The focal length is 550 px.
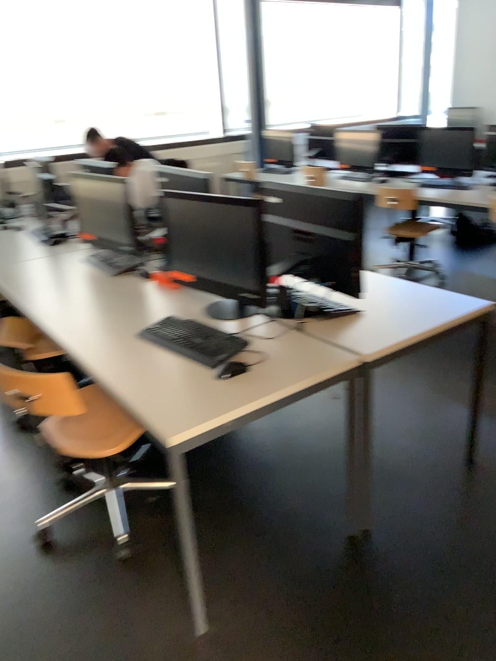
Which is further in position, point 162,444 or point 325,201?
point 325,201

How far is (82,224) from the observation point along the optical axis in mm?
2992

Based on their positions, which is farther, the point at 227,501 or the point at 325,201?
the point at 227,501

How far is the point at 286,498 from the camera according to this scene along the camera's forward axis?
2.23 metres

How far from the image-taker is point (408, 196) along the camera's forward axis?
4.35 meters

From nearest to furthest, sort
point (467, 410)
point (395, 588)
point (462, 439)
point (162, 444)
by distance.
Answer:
point (162, 444), point (395, 588), point (462, 439), point (467, 410)

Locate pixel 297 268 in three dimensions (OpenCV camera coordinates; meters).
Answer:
(0.19, -0.21, 2.11)

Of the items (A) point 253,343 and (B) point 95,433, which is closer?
(A) point 253,343

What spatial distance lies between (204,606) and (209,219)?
129cm

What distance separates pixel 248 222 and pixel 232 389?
585 mm

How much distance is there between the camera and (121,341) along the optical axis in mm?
2006

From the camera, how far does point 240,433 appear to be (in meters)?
2.66

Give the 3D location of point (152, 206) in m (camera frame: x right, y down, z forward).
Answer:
(-0.39, -0.48, 2.27)

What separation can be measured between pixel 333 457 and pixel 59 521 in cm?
118

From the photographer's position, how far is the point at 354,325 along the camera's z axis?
2.01 metres

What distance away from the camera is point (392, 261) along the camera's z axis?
485cm

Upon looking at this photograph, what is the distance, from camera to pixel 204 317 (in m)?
2.16

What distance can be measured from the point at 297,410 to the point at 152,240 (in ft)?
3.75

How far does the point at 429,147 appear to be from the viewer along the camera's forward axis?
15.0 feet

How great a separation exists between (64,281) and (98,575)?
142cm

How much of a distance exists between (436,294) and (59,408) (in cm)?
163

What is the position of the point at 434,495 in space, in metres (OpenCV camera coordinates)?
(0.75, 0.69, 2.19)

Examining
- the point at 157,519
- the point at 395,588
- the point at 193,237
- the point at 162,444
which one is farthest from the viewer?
the point at 157,519
